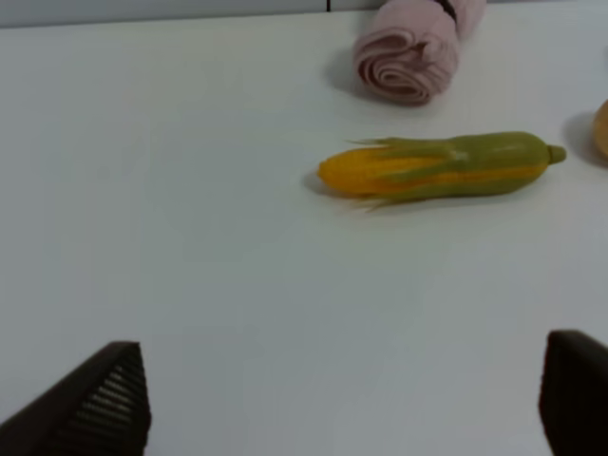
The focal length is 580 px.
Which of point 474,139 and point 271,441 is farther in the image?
point 474,139

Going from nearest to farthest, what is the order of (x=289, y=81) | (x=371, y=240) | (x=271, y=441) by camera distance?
(x=271, y=441)
(x=371, y=240)
(x=289, y=81)

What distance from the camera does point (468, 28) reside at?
565mm

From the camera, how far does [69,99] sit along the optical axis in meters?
0.547

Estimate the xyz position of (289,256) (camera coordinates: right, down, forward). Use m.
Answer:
(-0.010, 0.024, 0.422)

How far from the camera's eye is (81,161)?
49.1 centimetres

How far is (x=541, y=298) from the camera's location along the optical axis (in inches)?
15.58

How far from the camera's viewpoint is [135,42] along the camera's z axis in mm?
610

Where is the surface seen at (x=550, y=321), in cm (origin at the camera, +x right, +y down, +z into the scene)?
(16.3, 6.4, 38.4)

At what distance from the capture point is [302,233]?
0.437 m

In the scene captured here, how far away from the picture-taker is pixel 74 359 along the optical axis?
37.0 centimetres

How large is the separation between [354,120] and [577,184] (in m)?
0.192

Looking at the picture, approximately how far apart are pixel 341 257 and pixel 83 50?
14.66 inches

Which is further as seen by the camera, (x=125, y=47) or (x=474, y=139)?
(x=125, y=47)

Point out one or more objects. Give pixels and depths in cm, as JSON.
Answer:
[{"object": "pink rolled towel", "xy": [408, 57], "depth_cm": 48.1}, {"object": "tabletop", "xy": [191, 247], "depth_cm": 42.9}, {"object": "corn cob", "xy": [441, 166], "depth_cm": 43.5}]

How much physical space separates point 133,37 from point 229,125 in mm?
184

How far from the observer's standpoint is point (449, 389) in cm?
35.4

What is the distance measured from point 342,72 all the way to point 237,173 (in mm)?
168
